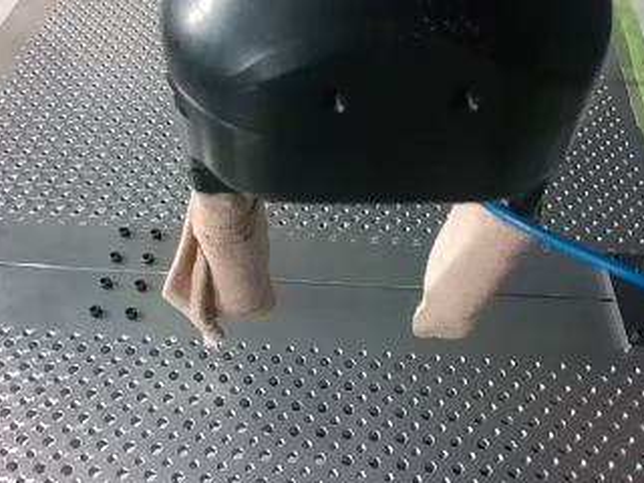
The photo places the surface at 337,272 at a depth of 55.2 cm.
In this photo, of the surface at 176,325 and the surface at 5,143, the one closer to the camera is the surface at 176,325.
From the viewpoint of this photo, the surface at 45,371 is 48.4 cm away.
